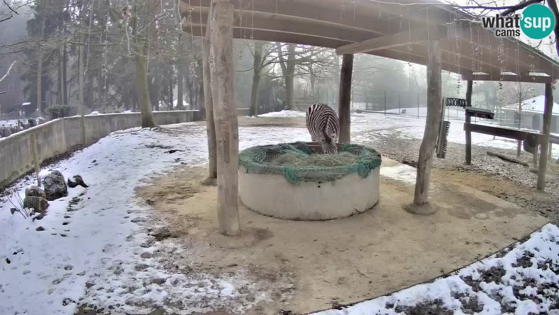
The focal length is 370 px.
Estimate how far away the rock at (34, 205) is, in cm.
587.1
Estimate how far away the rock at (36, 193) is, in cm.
616.0
